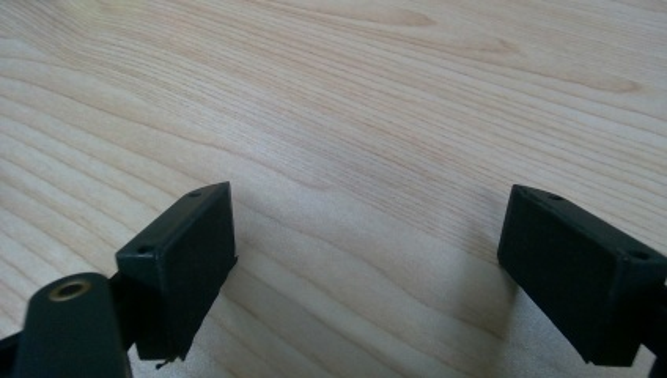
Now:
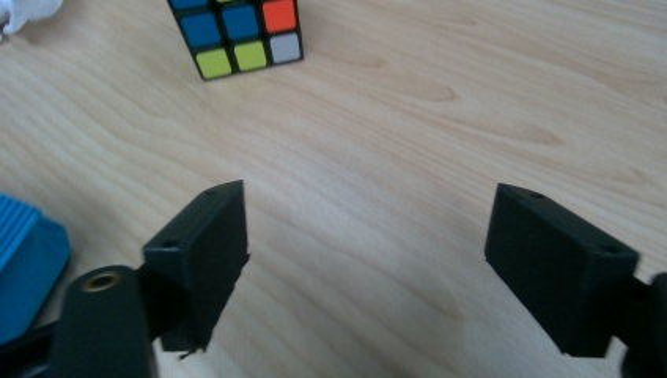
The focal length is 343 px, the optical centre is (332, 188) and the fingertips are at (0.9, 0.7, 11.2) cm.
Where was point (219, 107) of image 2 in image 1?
[72, 23]
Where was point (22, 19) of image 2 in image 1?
out of view
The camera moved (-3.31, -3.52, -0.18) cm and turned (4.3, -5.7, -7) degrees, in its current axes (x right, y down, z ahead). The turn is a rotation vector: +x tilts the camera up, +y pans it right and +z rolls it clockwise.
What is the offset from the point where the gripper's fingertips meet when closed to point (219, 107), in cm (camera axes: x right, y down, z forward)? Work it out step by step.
In image 1: (72, 23)
Lens distortion: small
Without the rotation = (72, 23) rotated by (-4.3, 5.7, 7) degrees = (147, 37)
Shift in x = 147 - 219 = -72 px
Pixels from centre = 147 - 332 = -185 px
Depth = (focal length · move right - pixels from centre · move ahead) / shift = (343 · (-3.31) - (-185) · (-0.18)) / (-72) = (-1135.33 - 33.3) / (-72) = -1168.63 / (-72) = 16.2 cm
Right of the camera = (x - centre x) · depth / focal length = (219 - 332) · 16.2 / 343 = -5.3 cm
Down from the camera = (y - centre y) · depth / focal length = (107 - 188) · 16.2 / 343 = -3.8 cm
From the fingertips = (right, down, depth) - fingertips = (-5.3, -3.8, 16.2) - (0.9, 0.7, 11.2) = (-6.2, -4.5, 5.0) cm
Between the fingers? no
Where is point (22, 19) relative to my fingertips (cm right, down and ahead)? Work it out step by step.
In image 1: out of view, so can't triangulate
Depth ≈ 20.2 cm
Right of the camera ≈ -18.4 cm
Down from the camera ≈ -10.0 cm
From the fingertips = (right, down, depth) - fingertips = (-18.4, -10.0, 20.2) - (0.9, 0.7, 11.2) = (-19.3, -10.7, 9.0) cm
Between the fingers? no
